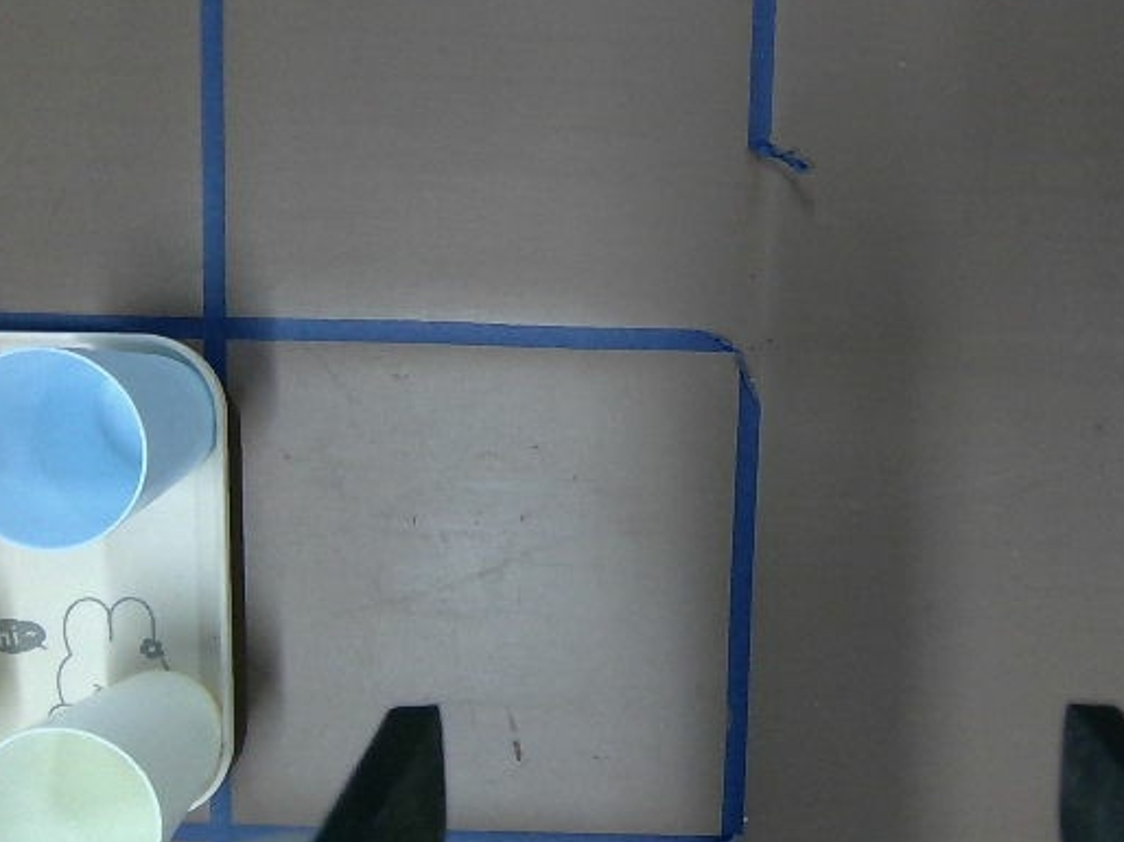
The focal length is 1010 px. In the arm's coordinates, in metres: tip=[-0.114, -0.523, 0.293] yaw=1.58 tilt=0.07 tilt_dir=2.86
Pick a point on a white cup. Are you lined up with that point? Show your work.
White cup: at (88, 792)
Where the gripper would land: (704, 454)
Error right in the picture: about -0.277 m
Error up in the picture: about -0.143 m
Picture right, in the arm's axes = (cos(yaw), sin(yaw)) = (cos(1.58), sin(1.58)) = (-0.009, 1.000)
Picture up, in the arm's axes = (-sin(yaw), cos(yaw)) = (-1.000, -0.009)
Move = error right * picture right + error up * picture up = -0.277 * (-0.009, 1.000) + (-0.143) * (-1.000, -0.009) = (0.145, -0.276) m
Goal = tip + move = (-0.114, -0.523) + (0.145, -0.276) = (0.031, -0.799) m
Length of the move = sqrt(0.145^2 + (-0.276)^2) = 0.312 m
Lined up (within 0.02 m)? 0.312 >= 0.02, so no
